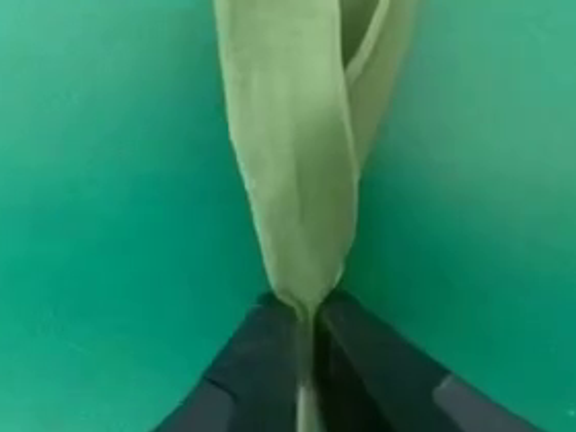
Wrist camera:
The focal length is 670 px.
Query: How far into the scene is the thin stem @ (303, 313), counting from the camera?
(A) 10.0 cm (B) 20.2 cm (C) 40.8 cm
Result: A
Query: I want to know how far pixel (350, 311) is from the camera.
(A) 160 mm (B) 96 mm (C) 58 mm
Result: B
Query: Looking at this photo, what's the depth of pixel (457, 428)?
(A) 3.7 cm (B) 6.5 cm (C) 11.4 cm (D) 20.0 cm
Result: B
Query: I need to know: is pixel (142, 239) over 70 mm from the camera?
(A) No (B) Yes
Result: B
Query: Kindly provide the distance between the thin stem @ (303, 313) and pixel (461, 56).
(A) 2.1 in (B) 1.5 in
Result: A
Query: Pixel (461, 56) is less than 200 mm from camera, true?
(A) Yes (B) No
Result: A
